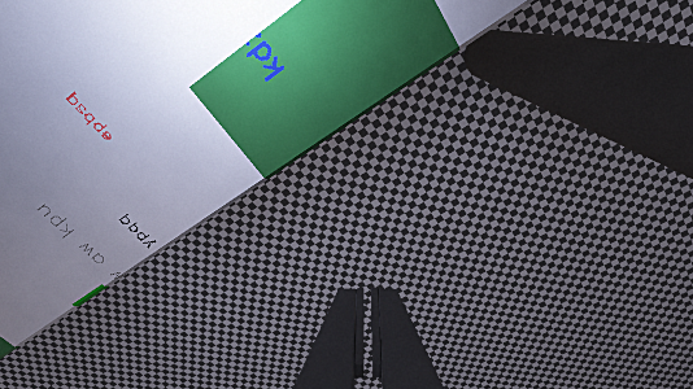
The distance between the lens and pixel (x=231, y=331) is 1.07 m.
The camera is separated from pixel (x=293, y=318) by 1.05 m.
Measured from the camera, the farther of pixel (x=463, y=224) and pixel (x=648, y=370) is pixel (x=648, y=370).
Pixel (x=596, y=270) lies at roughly 0.99 m from the camera.
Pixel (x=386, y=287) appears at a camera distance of 1.01 m.
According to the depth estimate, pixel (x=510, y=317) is 1.05 m from the camera.
